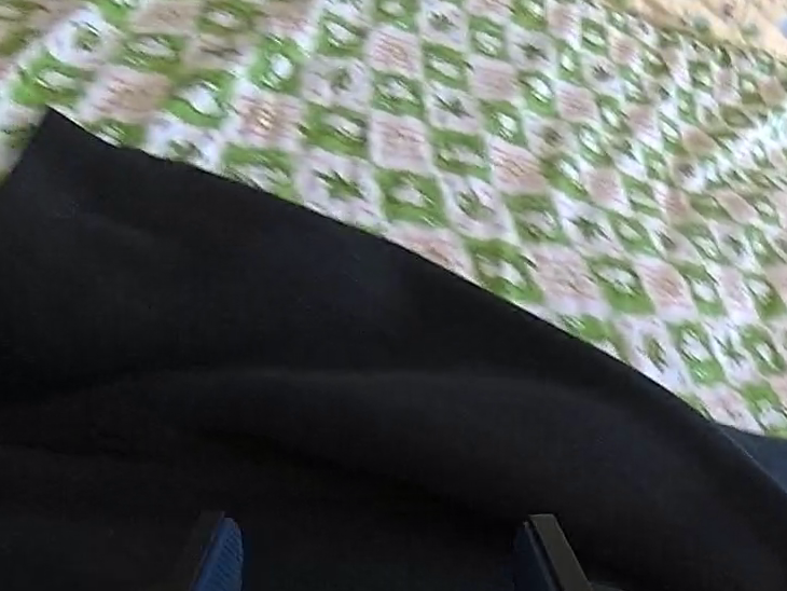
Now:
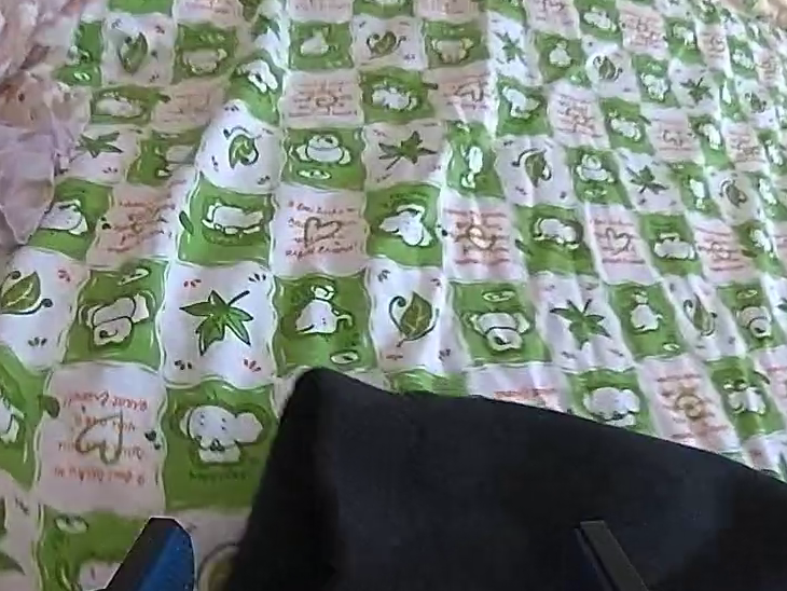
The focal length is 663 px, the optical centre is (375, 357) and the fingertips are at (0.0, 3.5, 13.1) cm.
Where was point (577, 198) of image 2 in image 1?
[371, 107]
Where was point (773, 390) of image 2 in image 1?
[539, 274]
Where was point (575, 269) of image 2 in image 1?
[349, 152]
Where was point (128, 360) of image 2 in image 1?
out of view
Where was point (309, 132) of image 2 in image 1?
[145, 35]
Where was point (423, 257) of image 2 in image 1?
[206, 121]
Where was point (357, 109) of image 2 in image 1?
[192, 24]
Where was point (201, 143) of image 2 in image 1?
[51, 28]
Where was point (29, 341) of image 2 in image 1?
out of view
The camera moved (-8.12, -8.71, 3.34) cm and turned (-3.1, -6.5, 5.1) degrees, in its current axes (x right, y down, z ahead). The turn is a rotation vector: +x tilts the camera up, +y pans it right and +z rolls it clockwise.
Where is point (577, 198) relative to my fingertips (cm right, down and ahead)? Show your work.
In image 1: (371, 107)
Lens distortion: too large to triangulate
Depth by eye ≈ 33.2 cm
Right of the camera ≈ 10.7 cm
Down from the camera ≈ -8.4 cm
From the fingertips = (right, down, depth) - fingertips = (10.7, -8.4, 33.2) - (0.0, 3.5, 13.1) = (10.7, -11.9, 20.1) cm
If I closed now, would that point be between the fingertips? no
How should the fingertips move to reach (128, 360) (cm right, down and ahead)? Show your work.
In image 1: out of view, so can't triangulate
Depth by eye ≈ 21.9 cm
Right of the camera ≈ -8.6 cm
Down from the camera ≈ 0.1 cm
From the fingertips = (right, down, depth) - fingertips = (-8.6, 0.1, 21.9) - (0.0, 3.5, 13.1) = (-8.6, -3.4, 8.8) cm
If I closed now, would that point be between the fingertips? no
